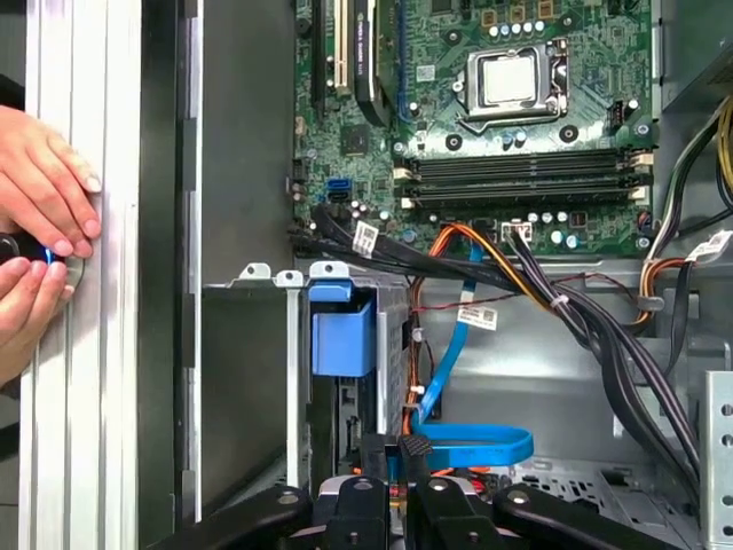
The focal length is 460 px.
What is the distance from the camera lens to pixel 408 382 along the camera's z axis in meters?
0.267

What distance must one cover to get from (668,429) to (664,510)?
9.5cm

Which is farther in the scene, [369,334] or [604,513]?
[604,513]

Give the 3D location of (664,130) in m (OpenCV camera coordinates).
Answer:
(0.199, -0.100, 0.297)

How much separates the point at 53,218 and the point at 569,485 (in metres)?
0.463

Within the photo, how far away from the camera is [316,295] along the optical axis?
19.0cm

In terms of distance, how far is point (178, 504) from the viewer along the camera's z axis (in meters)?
0.194

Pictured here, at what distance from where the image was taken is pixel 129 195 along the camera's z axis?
0.412 m

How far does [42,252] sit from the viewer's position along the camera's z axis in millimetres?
398

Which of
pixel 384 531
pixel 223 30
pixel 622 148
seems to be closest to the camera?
pixel 384 531

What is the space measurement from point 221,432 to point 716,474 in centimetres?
21.9

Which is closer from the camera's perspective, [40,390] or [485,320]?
[485,320]

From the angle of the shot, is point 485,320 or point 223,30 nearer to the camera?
point 223,30

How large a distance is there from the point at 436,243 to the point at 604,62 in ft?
0.546

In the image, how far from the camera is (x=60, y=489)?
429 mm

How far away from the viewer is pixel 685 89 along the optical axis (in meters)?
0.268

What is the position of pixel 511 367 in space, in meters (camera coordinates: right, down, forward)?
(0.106, 0.062, 0.328)

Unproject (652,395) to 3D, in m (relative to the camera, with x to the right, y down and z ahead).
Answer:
(0.142, 0.056, 0.221)

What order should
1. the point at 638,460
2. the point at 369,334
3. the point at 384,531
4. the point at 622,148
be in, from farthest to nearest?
the point at 638,460 → the point at 622,148 → the point at 369,334 → the point at 384,531

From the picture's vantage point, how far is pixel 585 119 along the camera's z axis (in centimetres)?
30.0

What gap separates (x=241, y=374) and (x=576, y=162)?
0.252 m

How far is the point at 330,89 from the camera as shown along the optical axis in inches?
13.42
